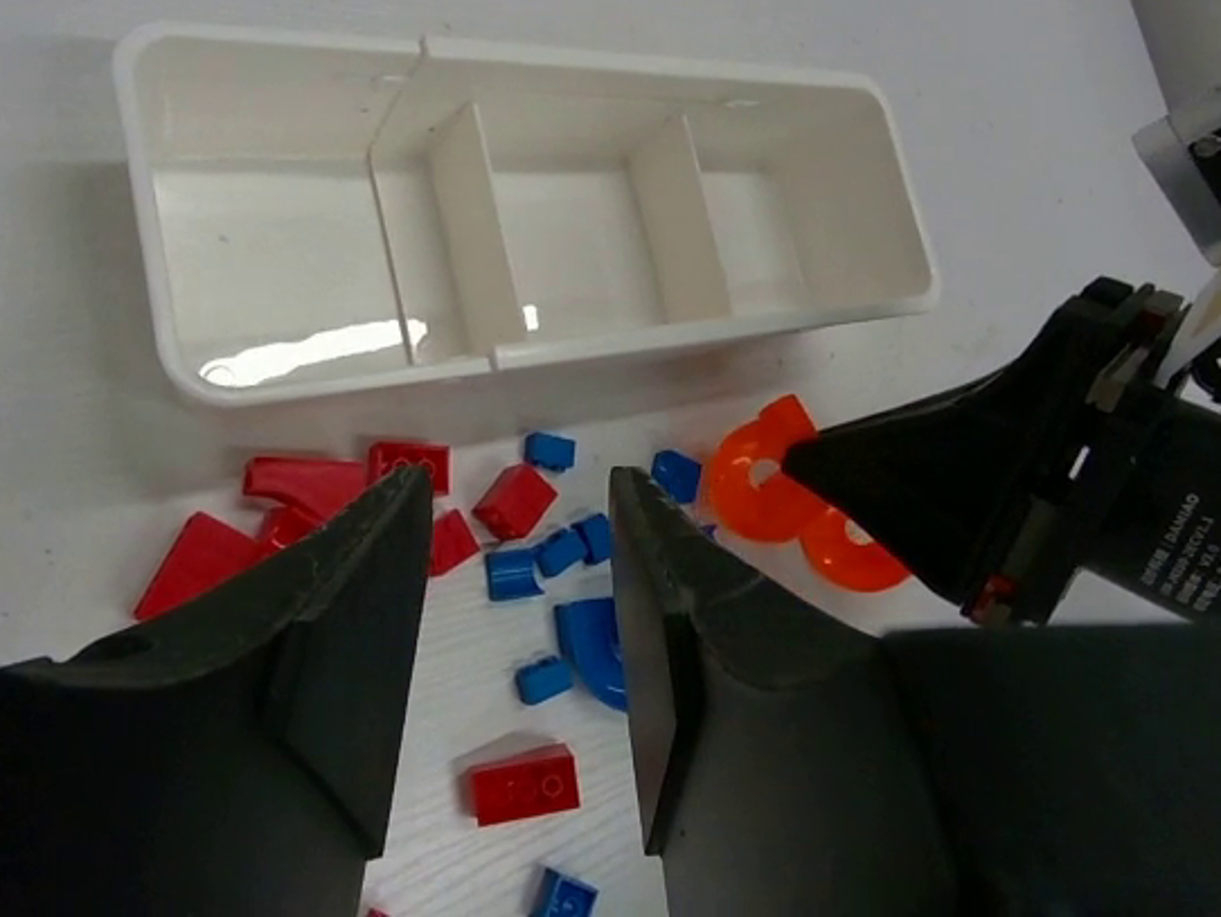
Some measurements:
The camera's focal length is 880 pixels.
Planning a pinch grasp on the tray @ (519,352): how wide is it, in cm? 10.0 cm
